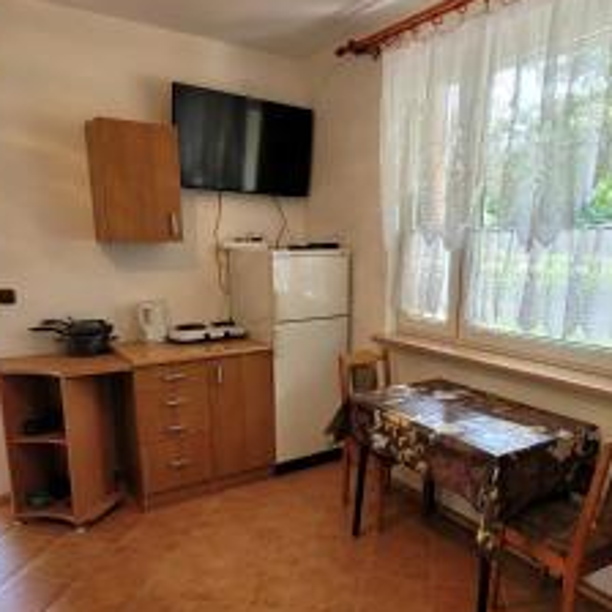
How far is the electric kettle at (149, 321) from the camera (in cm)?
309.6
